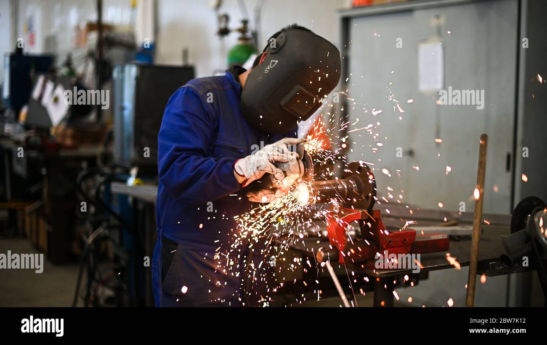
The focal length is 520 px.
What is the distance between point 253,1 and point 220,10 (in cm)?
74

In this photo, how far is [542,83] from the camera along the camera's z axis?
120 inches

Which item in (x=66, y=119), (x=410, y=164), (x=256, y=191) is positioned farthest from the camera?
(x=66, y=119)

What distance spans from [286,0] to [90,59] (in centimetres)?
348

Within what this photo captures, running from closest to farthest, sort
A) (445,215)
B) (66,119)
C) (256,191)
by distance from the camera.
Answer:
(256,191)
(445,215)
(66,119)

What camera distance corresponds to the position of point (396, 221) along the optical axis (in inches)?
88.8

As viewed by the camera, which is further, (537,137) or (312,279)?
(537,137)

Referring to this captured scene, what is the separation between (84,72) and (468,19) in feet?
16.1

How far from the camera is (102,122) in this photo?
6000 mm

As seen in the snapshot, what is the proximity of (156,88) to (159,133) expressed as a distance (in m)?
1.77

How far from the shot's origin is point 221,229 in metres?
1.78

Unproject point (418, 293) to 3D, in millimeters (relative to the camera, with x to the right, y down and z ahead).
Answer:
(1027, 861, 3674)

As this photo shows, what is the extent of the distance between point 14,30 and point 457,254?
35.8 feet

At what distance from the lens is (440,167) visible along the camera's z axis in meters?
3.48

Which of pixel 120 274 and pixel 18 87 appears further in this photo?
pixel 18 87

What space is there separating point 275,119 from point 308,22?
283 centimetres

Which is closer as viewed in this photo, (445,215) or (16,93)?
(445,215)

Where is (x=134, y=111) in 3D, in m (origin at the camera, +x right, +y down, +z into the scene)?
(-0.91, -0.40, 3.38)

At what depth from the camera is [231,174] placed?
5.26ft

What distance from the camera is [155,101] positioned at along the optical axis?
3.42m

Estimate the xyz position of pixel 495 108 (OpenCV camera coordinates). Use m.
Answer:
(1.37, -0.40, 3.18)

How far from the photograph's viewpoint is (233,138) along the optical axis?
71.7 inches

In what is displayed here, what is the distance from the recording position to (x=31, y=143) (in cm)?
477
